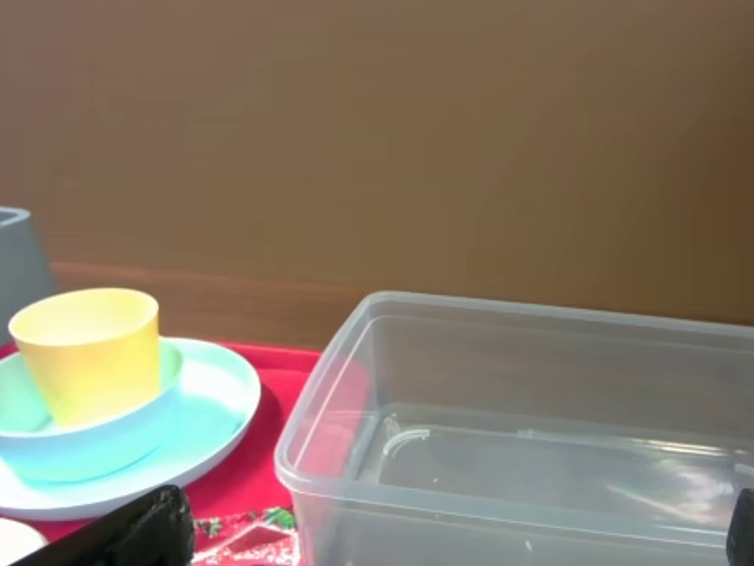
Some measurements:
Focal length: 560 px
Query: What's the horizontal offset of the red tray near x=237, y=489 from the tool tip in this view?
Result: 0.136 m left.
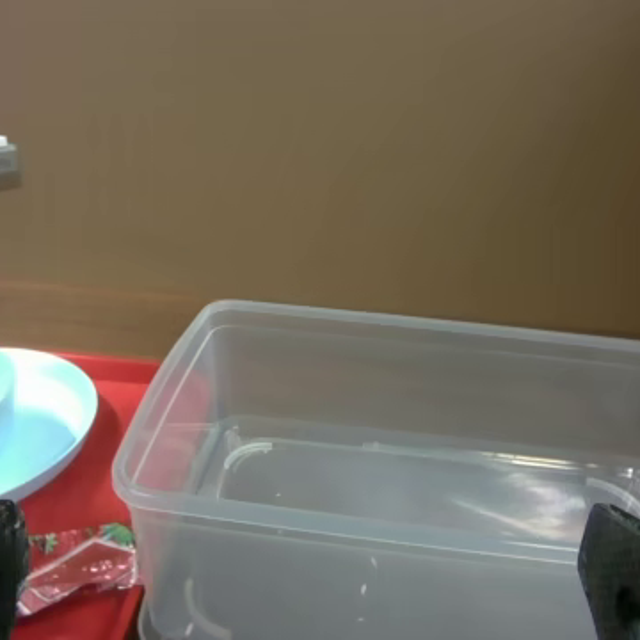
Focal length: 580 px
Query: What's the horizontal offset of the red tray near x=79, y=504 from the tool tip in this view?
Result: 0.133 m left.
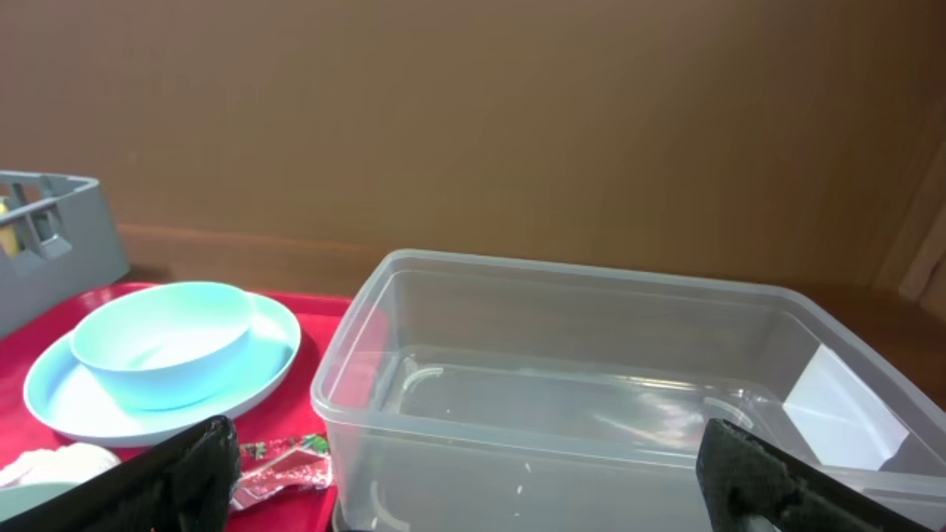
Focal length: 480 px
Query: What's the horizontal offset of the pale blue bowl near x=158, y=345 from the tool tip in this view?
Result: 0.261 m left.
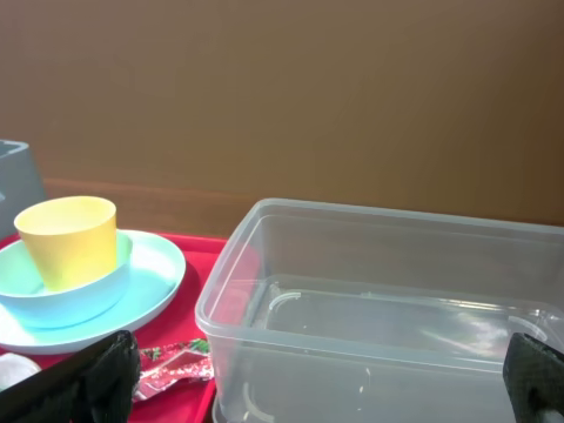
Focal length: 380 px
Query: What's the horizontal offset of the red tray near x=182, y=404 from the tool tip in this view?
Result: 0.100 m left.
